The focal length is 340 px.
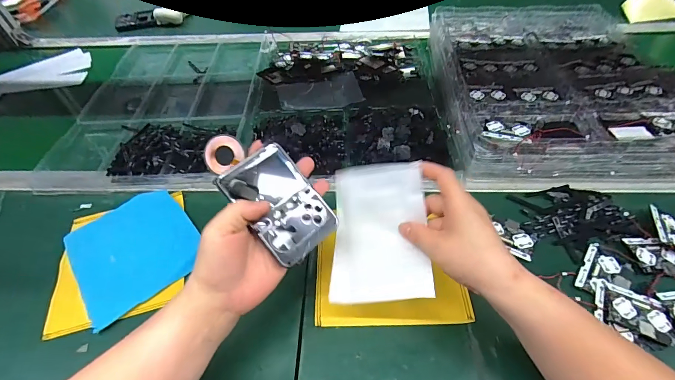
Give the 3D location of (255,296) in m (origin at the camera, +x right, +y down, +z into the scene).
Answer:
(-0.074, 0.095, 0.303)

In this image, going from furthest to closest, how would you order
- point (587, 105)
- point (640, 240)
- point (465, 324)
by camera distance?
point (587, 105) > point (640, 240) > point (465, 324)

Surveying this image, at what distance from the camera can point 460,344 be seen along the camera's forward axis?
0.350 metres

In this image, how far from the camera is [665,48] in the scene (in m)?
0.931

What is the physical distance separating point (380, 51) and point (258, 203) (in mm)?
495

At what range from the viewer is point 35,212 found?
19.14 inches

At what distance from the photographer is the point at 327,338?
36.0 cm

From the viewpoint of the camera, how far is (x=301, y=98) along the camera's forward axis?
2.026 feet

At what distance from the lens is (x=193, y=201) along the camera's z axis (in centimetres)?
50.1

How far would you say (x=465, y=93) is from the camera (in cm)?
51.5

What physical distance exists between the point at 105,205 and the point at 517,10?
0.857 metres

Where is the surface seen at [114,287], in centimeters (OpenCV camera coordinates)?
(-27.3, 12.0, 41.3)

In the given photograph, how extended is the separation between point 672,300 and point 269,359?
432 millimetres

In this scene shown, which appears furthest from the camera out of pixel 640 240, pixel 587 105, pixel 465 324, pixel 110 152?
pixel 110 152

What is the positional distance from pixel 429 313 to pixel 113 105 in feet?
2.325

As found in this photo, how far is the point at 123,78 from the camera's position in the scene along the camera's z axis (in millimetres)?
706

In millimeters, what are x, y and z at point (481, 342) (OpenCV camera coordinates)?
(150, 159, 352)

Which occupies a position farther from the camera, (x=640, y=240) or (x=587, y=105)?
(x=587, y=105)

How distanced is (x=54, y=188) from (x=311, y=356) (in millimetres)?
491

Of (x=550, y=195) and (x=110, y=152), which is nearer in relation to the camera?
(x=550, y=195)

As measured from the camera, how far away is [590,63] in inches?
22.64

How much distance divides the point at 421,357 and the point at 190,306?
0.757 ft

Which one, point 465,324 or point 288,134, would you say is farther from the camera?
point 288,134
